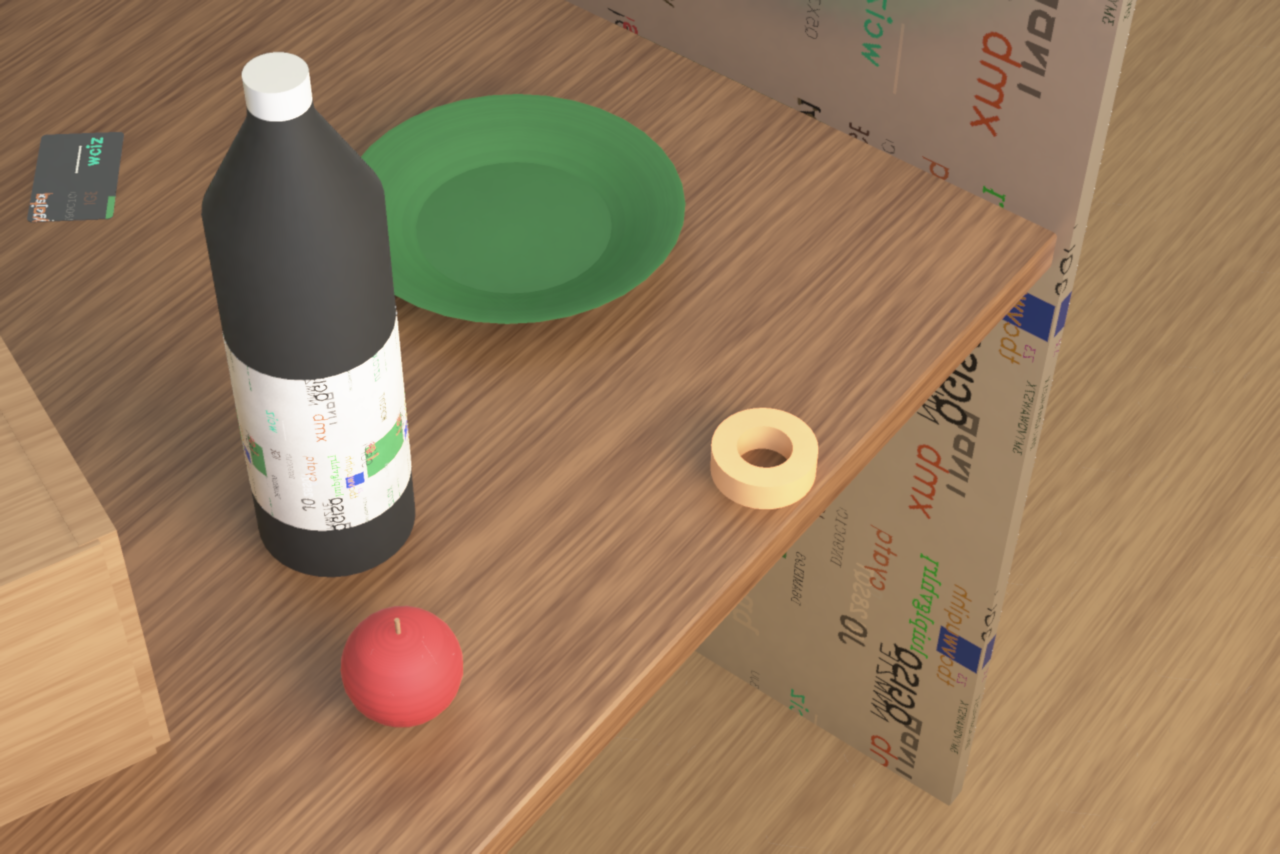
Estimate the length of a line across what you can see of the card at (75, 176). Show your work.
Physical size ≈ 5.6 cm
Edge pixels: (35, 171), (117, 182)
Size in pixels = √((117 − 35)² + (182 − 171)²) = 83 px
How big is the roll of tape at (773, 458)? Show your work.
Physical size ≈ 6.0 cm
Edge pixels: (711, 455), (816, 461)
Size in pixels = √((816 − 711)² + (461 − 455)²) = 105 px
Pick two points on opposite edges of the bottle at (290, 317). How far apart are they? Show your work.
Physical size ≈ 8.6 cm
Edge pixels: (222, 330), (394, 299)
Size in pixels = √((394 − 222)² + (330 − 299)²) = 175 px
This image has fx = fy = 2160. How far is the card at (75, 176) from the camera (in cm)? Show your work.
Distance from the camera = focal length × physical size / size in pixels = 2160 × 5.6 / 83 = 145.7 cm
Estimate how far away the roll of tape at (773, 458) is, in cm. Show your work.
Distance from the camera = focal length × physical size / size in pixels = 2160 × 6.0 / 105 = 123.4 cm
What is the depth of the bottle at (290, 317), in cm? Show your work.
Distance from the camera = focal length × physical size / size in pixels = 2160 × 8.6 / 175 = 106.1 cm
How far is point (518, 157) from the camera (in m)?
1.413
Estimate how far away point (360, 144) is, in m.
1.428
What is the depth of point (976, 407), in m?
1.525
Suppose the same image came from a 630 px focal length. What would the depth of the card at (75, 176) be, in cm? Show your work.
Distance from the camera = focal length × physical size / size in pixels = 630 × 5.6 / 83 = 42.5 cm
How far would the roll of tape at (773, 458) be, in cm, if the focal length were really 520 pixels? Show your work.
Distance from the camera = focal length × physical size / size in pixels = 520 × 6.0 / 105 = 29.7 cm
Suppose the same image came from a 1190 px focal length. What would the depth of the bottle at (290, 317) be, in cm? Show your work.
Distance from the camera = focal length × physical size / size in pixels = 1190 × 8.6 / 175 = 58.5 cm
